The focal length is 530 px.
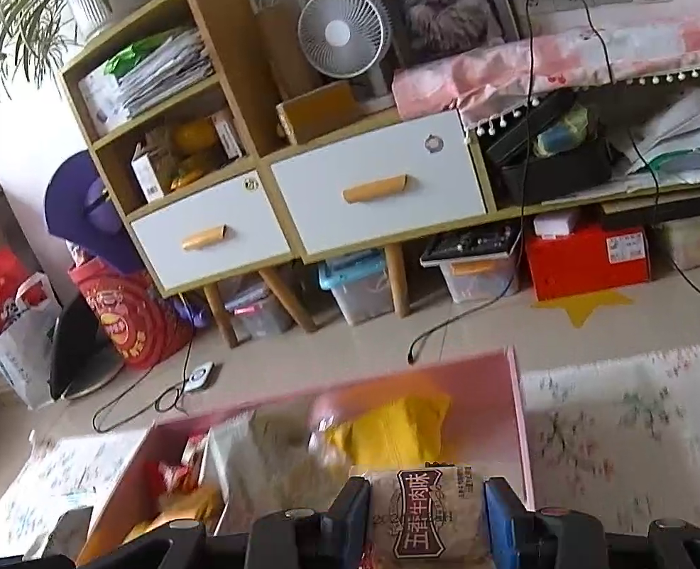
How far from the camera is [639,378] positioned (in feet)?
0.912

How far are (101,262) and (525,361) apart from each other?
1.081 m

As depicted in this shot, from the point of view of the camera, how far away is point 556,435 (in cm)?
26.8

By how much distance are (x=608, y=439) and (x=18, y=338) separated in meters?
1.695

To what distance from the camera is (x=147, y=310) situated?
4.513 ft

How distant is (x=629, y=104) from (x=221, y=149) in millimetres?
875

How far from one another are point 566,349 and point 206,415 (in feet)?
2.208

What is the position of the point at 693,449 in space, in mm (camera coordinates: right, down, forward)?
(173, 79, 217)

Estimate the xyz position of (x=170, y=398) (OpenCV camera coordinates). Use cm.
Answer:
(-44.1, 26.0, 120.9)

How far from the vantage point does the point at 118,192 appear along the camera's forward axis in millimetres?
1145

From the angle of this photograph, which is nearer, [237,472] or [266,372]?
[237,472]

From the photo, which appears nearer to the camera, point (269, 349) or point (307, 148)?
point (307, 148)

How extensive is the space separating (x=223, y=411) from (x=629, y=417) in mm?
252

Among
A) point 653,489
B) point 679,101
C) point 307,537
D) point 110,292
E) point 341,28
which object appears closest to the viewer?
point 307,537

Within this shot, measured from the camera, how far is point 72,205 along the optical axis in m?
1.205

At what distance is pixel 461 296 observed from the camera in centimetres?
107.1

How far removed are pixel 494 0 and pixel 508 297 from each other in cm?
63.3

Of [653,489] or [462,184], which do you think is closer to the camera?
[653,489]

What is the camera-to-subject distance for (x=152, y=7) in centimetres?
89.2

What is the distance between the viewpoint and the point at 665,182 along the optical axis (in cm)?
76.6

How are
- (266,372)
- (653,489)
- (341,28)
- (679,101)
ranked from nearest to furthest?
(653,489), (679,101), (341,28), (266,372)

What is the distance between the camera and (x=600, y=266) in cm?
91.4

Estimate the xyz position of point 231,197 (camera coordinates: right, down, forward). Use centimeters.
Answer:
(-24.4, -18.0, 105.9)
